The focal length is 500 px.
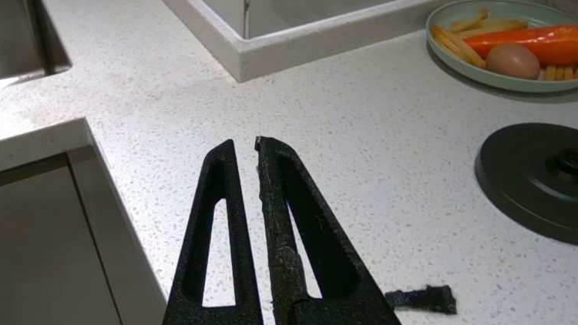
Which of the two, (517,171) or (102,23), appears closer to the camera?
(517,171)

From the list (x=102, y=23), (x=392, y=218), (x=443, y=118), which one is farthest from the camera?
(x=102, y=23)

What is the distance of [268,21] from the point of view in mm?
550

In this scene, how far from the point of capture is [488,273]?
1.277 feet

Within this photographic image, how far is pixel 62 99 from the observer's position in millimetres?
518

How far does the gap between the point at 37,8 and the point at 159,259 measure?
63.5 cm

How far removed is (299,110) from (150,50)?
21.5 cm

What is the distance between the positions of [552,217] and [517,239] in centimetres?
3.2

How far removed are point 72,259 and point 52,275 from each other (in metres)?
0.034

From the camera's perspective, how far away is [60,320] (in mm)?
704

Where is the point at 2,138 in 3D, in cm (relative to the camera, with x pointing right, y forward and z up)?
(-28.9, 46.6, 2.5)

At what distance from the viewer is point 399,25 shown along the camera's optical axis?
2.112 ft

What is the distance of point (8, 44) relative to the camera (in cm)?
86.6

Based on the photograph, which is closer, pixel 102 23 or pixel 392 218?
pixel 392 218

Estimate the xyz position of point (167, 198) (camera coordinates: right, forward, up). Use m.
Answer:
(-0.106, 0.421, -0.031)

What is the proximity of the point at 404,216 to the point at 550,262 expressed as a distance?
0.108m

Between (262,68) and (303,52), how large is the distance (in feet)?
0.177

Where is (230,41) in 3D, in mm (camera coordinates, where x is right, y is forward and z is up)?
(-67, 552, 135)

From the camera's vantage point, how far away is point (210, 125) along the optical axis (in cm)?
49.7

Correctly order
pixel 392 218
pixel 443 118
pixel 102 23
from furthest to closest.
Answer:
pixel 102 23, pixel 443 118, pixel 392 218

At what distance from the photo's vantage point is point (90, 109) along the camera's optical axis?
0.507m

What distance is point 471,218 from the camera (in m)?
0.427

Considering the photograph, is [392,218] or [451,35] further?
[451,35]
